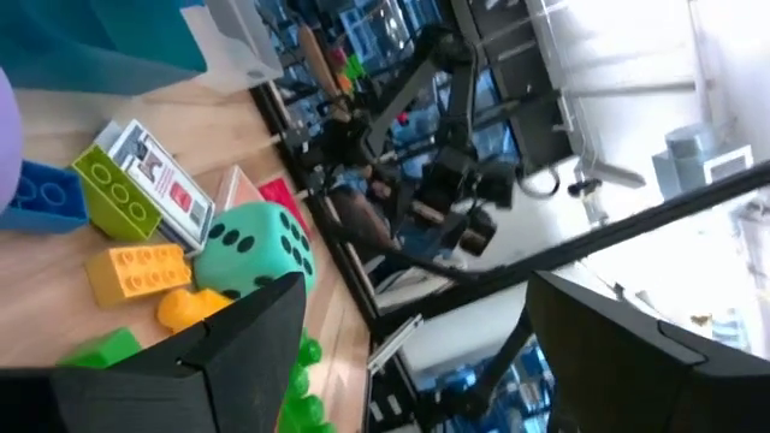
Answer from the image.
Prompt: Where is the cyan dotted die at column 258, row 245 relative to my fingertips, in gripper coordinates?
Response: 12 cm to the left, 7 cm down, 19 cm forward

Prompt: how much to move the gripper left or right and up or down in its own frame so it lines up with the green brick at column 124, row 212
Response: 19 cm to the left, 3 cm down

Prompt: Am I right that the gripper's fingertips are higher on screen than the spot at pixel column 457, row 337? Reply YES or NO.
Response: YES

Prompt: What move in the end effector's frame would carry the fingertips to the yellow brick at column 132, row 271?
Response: 17 cm to the left, 6 cm down, 12 cm forward

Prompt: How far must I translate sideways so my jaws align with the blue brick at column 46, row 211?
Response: 19 cm to the left

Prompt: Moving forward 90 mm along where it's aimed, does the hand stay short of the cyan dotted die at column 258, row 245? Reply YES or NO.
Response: YES

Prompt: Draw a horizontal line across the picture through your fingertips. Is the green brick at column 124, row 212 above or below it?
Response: above

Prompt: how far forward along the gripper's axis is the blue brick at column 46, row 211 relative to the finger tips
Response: 10 cm

